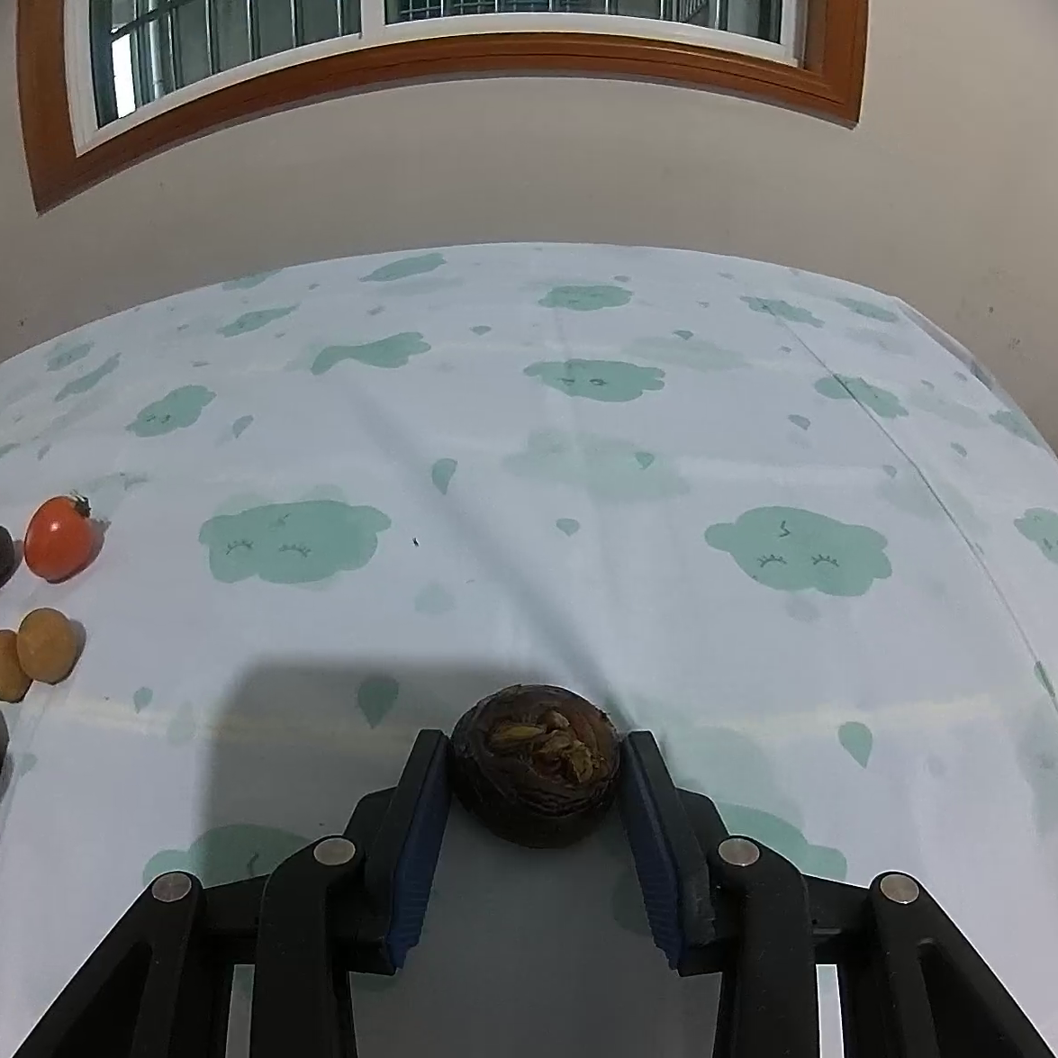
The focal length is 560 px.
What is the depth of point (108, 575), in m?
0.168
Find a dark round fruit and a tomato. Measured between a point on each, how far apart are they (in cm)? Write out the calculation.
Dark round fruit: at (536, 755), depth ≈ 10.8 cm
Tomato: at (60, 539), depth ≈ 15.6 cm
Offset across the image ≈ 19.0 cm
Depth offset = 15.6 − 10.8 = 4.8 cm
Distance = √(offset across the image² + depth offset²) = √(19.0² + 4.8²) = 19.6 cm
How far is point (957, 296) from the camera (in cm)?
68.9
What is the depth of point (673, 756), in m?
0.128
